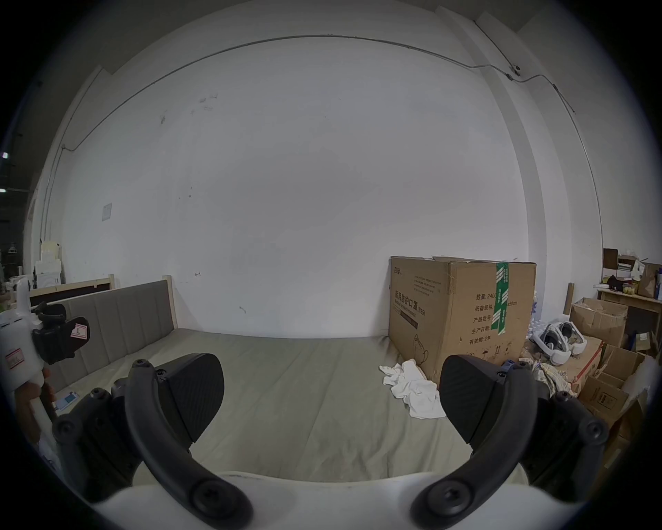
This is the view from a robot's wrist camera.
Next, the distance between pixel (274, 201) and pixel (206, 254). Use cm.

Just about 57.8cm.

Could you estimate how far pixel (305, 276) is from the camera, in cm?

It's 114.8cm away.

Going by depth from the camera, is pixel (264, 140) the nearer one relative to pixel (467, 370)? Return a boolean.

false

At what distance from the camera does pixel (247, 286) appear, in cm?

About 114.2cm from the camera.

